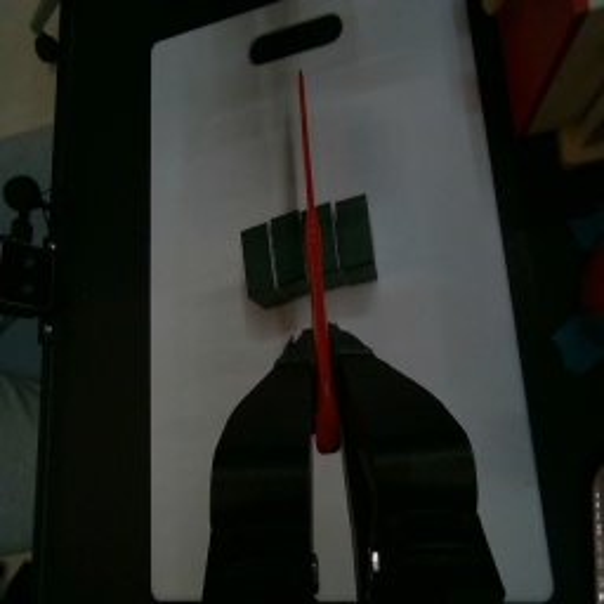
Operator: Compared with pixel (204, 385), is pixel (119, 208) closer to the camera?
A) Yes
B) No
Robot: B
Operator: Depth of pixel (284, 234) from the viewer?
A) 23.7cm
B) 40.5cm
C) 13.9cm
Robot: A
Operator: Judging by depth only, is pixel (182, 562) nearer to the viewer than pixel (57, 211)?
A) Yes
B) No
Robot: A
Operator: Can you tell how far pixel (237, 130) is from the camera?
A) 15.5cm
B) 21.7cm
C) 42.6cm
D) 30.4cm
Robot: D
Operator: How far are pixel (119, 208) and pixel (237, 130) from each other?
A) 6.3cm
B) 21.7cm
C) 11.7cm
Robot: C
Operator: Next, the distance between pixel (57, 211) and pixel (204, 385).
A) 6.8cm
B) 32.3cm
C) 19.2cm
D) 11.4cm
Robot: C
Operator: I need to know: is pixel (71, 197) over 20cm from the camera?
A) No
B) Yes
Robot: B
